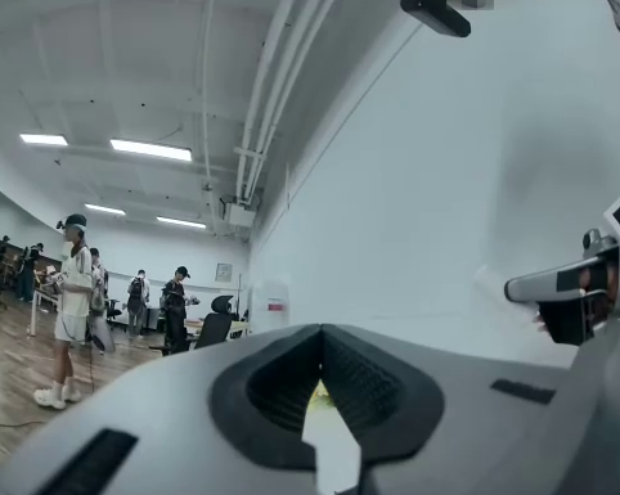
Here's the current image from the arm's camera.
| the spot at pixel column 259, row 185 distance to camera | 3.8 m |
| the spot at pixel column 305, row 224 distance from viewpoint | 1.5 m |
| lens-to-spot at pixel column 300, row 108 distance | 2.1 m |
| viewer distance to the spot at pixel column 250, row 115 | 1.5 m |
| the spot at pixel column 468, row 176 z-depth | 0.4 m |
| the spot at pixel column 225, row 89 distance from lens | 1.9 m |
| viewer distance to the spot at pixel column 443, row 280 | 0.4 m |
